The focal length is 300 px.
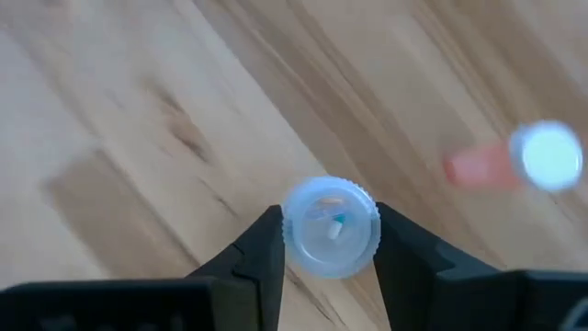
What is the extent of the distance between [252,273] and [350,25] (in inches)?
6.72

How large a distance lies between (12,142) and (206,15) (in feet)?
0.431

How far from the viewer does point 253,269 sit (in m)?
0.063

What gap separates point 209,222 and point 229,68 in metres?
0.091

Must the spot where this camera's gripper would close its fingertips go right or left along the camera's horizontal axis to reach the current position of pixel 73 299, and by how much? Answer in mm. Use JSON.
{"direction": "left", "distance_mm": 38}

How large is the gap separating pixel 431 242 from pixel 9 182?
21.3cm

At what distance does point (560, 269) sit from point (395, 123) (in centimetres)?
13.6

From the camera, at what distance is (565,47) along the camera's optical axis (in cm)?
19.4

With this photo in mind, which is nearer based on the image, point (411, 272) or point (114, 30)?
point (411, 272)

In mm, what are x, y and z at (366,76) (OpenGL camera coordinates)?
(41, 55, -183)

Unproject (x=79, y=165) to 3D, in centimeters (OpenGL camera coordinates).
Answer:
(-12.5, 0.0, -16.7)

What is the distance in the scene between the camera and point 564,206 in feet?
0.608

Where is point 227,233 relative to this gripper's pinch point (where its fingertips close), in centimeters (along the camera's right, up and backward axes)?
(-5.2, -1.9, -6.0)

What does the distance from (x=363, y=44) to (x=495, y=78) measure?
3.47 inches

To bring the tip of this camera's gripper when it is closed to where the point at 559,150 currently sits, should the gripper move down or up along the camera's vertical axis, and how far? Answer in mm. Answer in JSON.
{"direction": "up", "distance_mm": 25}

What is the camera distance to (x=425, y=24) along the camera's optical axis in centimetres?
18.9

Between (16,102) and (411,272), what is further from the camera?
(16,102)

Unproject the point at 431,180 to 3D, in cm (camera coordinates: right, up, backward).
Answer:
(8.0, -0.9, -18.0)

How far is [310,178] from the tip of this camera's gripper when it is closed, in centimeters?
6.7

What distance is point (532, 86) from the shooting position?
19.0cm

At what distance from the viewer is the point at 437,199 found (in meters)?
0.180

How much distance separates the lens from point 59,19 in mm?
173

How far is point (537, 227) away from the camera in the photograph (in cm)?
18.3

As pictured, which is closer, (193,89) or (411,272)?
(411,272)

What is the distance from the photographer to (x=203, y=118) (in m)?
0.174
